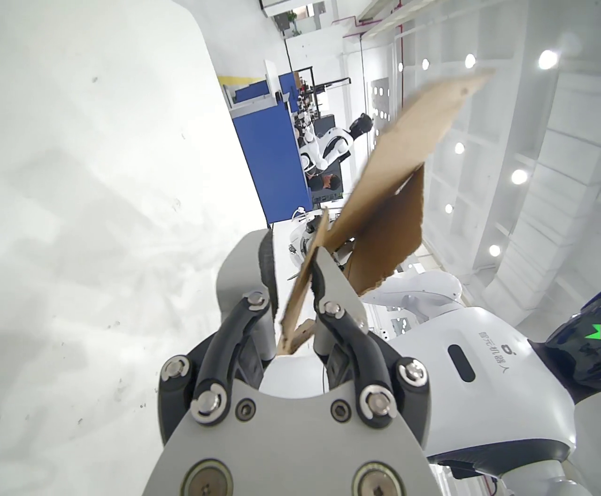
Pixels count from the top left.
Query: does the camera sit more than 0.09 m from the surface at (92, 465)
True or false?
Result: True
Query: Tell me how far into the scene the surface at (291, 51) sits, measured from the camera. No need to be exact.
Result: The camera sees the surface at (291, 51) at a depth of 5.62 m.
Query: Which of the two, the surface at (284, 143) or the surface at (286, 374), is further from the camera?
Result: Given the surface at (284, 143) and the surface at (286, 374), the farther one from the lens is the surface at (284, 143).
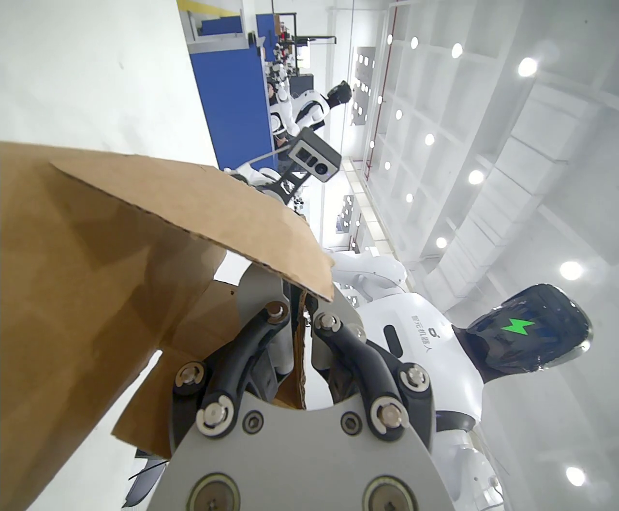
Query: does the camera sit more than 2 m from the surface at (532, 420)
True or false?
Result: True
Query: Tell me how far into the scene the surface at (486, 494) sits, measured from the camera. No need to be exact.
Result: The camera sees the surface at (486, 494) at a depth of 0.31 m.
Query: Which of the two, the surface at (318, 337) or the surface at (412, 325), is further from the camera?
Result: Given the surface at (318, 337) and the surface at (412, 325), the farther one from the lens is the surface at (412, 325).
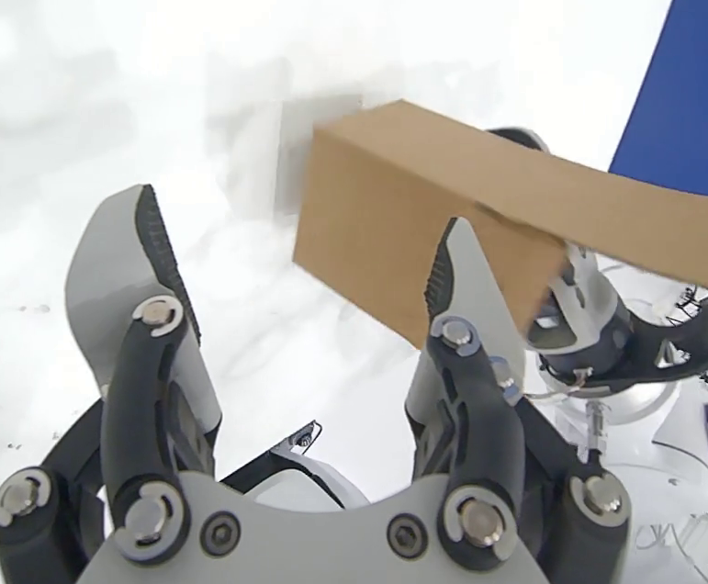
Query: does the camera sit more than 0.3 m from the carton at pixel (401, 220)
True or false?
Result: False
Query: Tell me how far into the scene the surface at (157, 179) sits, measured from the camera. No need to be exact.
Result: The camera sees the surface at (157, 179) at a depth of 0.19 m.
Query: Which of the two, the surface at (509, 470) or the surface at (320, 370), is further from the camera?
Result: Given the surface at (509, 470) and the surface at (320, 370), the farther one from the lens is the surface at (320, 370).
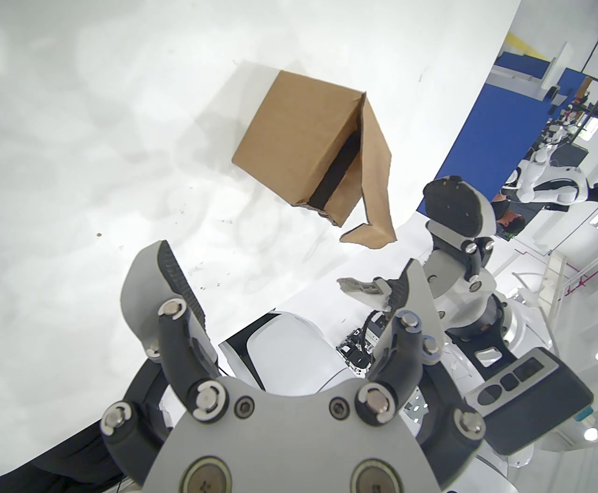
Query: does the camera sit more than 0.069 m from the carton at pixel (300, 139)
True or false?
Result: True
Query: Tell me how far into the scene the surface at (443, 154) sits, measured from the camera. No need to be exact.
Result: The camera sees the surface at (443, 154) at a depth of 0.51 m.
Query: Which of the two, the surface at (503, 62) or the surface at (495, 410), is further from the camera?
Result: Given the surface at (503, 62) and the surface at (495, 410), the farther one from the lens is the surface at (503, 62).
